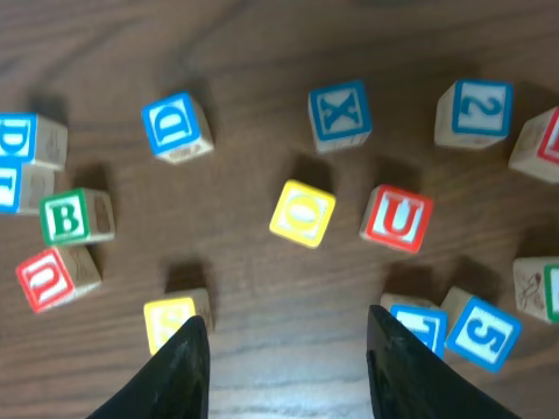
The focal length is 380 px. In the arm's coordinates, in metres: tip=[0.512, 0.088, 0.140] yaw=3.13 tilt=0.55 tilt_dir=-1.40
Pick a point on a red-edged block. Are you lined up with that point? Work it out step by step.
Red-edged block: at (398, 210)
Going straight down, the gripper lands at: (302, 288)
Offset right in the image: about 0.054 m
Offset up in the image: about 0.047 m
Image right, in the arm's axes = (cos(yaw), sin(yaw)) = (cos(3.13), sin(3.13)) = (-1.000, 0.012)
Image up, in the arm's axes = (-sin(yaw), cos(yaw)) = (-0.012, -1.000)
Move = offset right * image right + offset up * image up = 0.054 * (-1.000, 0.012) + 0.047 * (-0.012, -1.000) = (-0.055, -0.046) m
Target = tip + move = (0.512, 0.088) + (-0.055, -0.046) = (0.457, 0.042) m
Distance to move = sqrt((-0.055)^2 + (-0.046)^2) = 0.072 m
Lined up (within 0.02 m)? 0.072 >= 0.02, so no
